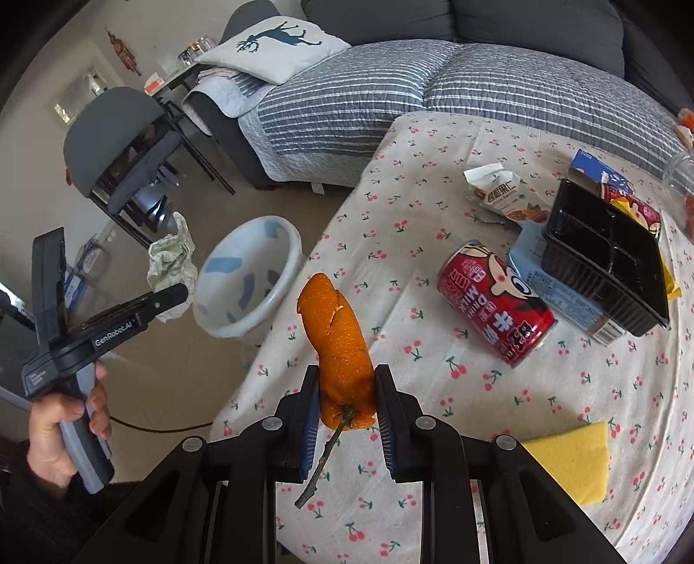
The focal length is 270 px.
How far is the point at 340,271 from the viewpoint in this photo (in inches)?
10.52

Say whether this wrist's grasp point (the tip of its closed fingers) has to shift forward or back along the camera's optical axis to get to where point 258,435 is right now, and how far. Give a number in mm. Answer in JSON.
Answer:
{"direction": "back", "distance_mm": 59}

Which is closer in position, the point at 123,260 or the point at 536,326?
the point at 536,326

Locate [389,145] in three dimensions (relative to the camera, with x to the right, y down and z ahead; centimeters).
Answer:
(5.8, -22.9, 33.0)

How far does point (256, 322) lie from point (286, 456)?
240 millimetres

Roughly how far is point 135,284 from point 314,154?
1.19 m

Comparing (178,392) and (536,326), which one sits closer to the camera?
(536,326)

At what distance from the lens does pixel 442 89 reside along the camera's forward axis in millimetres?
334

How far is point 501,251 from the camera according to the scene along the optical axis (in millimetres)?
213

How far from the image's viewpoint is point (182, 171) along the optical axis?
165.2 centimetres

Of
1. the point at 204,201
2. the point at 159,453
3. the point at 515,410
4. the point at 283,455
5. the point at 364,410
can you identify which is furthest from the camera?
the point at 204,201

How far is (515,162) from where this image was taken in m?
0.25

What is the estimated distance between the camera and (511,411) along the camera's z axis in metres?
0.16

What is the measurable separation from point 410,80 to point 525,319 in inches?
19.46

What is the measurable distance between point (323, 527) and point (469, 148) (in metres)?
0.44

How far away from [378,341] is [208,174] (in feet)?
4.97

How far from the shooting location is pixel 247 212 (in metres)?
0.95

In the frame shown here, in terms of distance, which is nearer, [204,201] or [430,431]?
[430,431]

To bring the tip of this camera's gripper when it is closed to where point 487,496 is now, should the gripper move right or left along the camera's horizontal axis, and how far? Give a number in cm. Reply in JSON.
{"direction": "right", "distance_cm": 3.6}

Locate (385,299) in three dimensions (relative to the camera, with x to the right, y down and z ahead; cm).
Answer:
(3.2, -0.5, 23.0)

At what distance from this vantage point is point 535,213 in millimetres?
203

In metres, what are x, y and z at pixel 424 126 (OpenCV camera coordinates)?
(0.114, -0.269, 0.324)

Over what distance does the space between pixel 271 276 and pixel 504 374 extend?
16.27 inches

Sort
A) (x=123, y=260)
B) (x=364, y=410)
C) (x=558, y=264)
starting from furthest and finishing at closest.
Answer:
1. (x=123, y=260)
2. (x=558, y=264)
3. (x=364, y=410)

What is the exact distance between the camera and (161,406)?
68.7cm

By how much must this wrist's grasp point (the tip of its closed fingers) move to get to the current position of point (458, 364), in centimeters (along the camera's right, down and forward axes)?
(8.2, 0.8, 5.7)

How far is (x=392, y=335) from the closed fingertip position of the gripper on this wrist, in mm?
92
